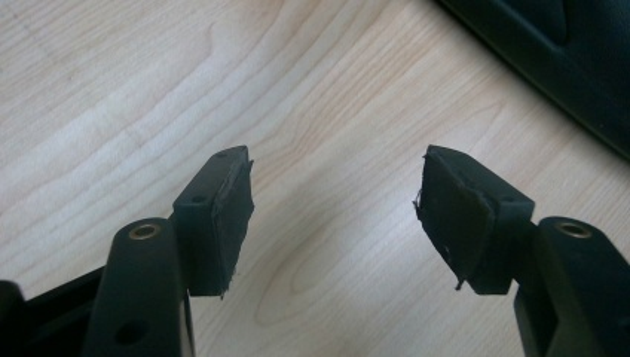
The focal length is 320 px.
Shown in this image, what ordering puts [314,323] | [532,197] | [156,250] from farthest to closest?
[532,197] > [314,323] > [156,250]

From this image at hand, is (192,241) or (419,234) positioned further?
(419,234)

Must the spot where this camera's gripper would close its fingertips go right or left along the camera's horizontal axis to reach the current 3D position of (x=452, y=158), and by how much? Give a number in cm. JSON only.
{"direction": "right", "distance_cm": 3.7}

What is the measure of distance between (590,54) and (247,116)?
0.566 feet

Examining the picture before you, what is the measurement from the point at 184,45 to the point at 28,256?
0.12 meters

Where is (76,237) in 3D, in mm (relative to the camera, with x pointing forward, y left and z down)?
(146, 109, 27)

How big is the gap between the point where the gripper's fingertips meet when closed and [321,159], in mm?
57

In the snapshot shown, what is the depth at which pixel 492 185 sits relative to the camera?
0.08 m

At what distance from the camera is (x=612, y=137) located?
17.1 cm

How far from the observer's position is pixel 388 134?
170mm

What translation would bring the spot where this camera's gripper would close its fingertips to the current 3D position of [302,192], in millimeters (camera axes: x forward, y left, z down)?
(53, 11, 12)

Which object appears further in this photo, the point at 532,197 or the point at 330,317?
the point at 532,197

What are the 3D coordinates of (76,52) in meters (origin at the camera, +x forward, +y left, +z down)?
(0.158, 0.118, -0.062)

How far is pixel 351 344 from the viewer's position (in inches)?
6.00

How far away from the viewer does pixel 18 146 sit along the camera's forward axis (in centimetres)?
14.9

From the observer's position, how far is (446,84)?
179 mm

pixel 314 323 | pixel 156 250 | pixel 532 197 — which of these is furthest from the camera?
pixel 532 197

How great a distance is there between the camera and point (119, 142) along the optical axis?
0.15m

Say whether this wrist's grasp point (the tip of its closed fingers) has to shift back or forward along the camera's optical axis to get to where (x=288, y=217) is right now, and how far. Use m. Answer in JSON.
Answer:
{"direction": "forward", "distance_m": 0.050}

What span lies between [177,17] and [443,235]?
0.542 feet

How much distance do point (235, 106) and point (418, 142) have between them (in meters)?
0.10

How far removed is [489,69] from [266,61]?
0.414ft

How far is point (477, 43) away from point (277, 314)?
18.3 cm

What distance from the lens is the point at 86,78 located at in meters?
0.16

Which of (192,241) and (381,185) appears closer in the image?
(192,241)

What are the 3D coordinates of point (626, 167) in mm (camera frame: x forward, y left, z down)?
(184, -179, -7)

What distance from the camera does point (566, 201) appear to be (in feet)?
0.58
